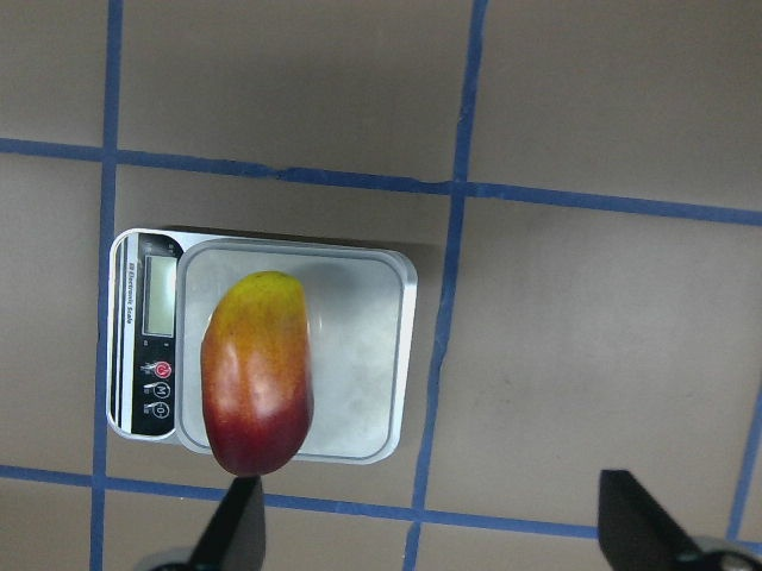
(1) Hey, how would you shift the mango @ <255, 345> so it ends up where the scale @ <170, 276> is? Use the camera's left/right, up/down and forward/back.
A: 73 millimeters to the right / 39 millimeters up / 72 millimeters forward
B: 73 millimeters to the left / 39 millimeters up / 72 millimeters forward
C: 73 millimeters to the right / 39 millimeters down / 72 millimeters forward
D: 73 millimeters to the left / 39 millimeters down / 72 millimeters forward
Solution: B
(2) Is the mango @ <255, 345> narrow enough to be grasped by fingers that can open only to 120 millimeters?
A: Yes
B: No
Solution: A
